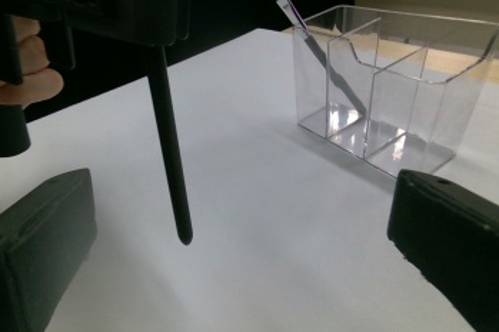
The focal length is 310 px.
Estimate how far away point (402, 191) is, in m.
0.084
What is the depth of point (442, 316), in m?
0.163
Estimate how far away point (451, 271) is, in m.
0.071
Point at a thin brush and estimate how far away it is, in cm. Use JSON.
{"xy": [341, 82], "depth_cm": 24.1}
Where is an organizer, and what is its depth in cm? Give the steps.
Position in the image: (392, 65)
Edges: (382, 169), (400, 13)
Size in the image = √((400 − 382)² + (169 − 13)²) = 157 px
Physical size ≈ 12.2 cm
Depth = focal length × physical size / size in the image = 310 × 12.2 / 157 = 24.1 cm
